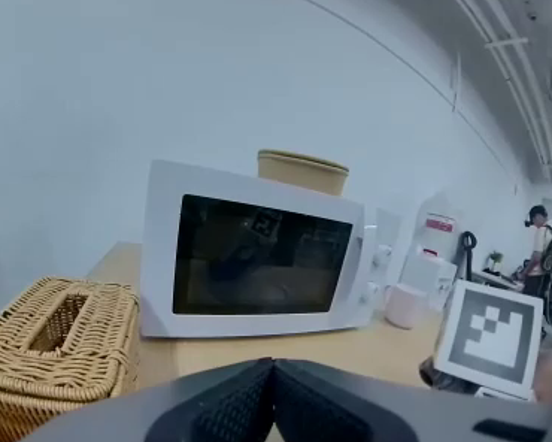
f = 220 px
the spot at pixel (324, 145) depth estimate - 121.4 centimetres.
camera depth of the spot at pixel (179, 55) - 88.4 centimetres.
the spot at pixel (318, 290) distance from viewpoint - 37.0 centimetres.
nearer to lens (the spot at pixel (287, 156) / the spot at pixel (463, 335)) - The spot at pixel (463, 335).
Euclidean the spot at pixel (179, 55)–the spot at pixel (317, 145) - 80.8 centimetres.
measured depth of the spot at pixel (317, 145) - 119.6 centimetres.
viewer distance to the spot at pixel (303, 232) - 33.8 centimetres.
